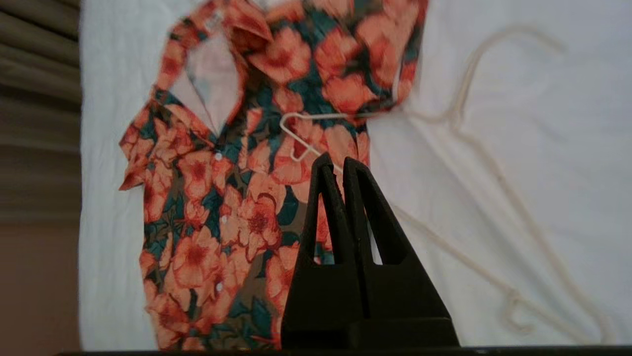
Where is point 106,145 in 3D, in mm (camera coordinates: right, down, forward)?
(-516, -83, 772)

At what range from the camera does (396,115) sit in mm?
357

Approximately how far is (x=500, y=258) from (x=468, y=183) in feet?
0.244

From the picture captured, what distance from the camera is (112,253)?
2.331 feet

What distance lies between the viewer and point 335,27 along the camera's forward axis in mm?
400

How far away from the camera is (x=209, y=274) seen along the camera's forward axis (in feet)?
1.693

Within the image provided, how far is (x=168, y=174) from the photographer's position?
612 millimetres

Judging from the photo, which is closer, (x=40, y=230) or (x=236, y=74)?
(x=236, y=74)

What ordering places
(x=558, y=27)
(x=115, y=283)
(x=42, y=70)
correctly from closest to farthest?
(x=558, y=27)
(x=115, y=283)
(x=42, y=70)

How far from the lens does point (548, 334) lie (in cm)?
25.4

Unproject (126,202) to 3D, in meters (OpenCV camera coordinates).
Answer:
(-0.426, 0.052, 0.704)

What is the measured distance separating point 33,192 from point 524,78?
159.7 centimetres

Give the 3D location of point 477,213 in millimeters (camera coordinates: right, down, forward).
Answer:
(153, 33, 303)

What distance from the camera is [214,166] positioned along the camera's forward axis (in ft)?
1.690

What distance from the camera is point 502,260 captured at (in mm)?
288

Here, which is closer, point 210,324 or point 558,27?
point 558,27

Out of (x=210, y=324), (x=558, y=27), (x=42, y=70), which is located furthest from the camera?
(x=42, y=70)

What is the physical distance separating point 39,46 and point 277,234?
1398 mm

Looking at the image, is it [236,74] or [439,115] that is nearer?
[439,115]

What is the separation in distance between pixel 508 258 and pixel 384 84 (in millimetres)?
216

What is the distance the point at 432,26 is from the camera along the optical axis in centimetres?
34.1

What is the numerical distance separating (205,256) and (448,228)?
0.390 metres

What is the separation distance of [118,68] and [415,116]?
0.750 metres
